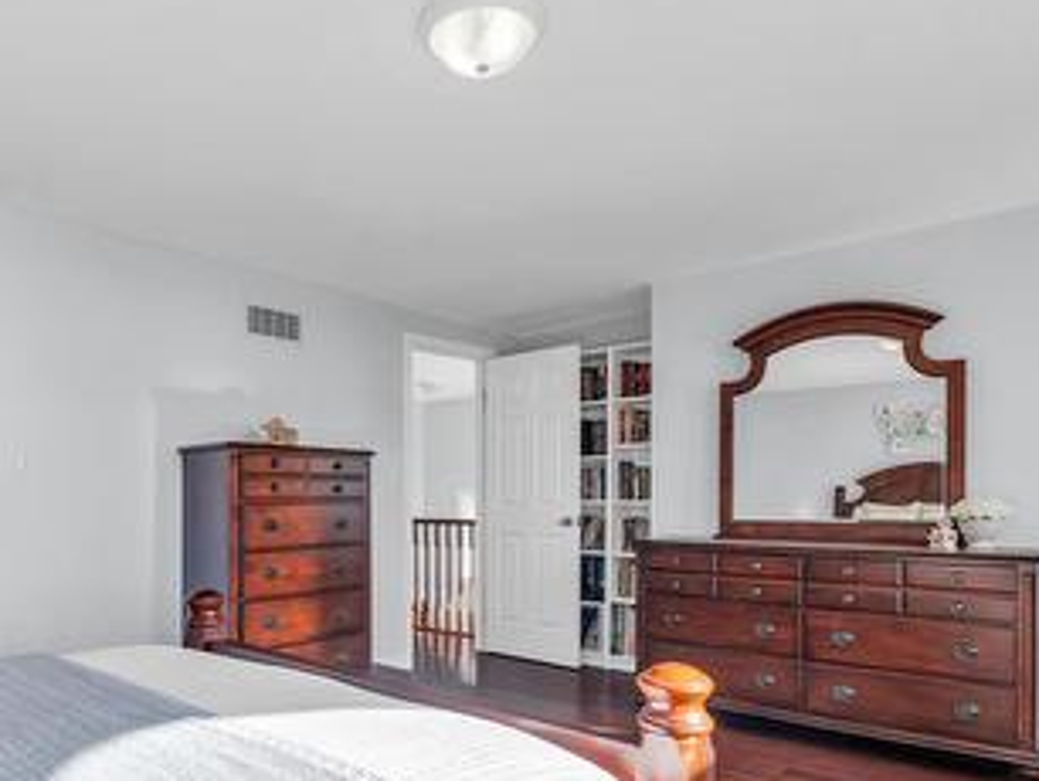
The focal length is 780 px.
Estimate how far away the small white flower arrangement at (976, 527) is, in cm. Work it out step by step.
Opposite edges: (951, 514), (1008, 514)
Physical size ~ 24.2 cm
Size in pixels = 1008 - 951 = 57 px
Distance from the camera = focal length * physical size / size in pixels = 780 * 24.2 / 57 = 331.2 cm
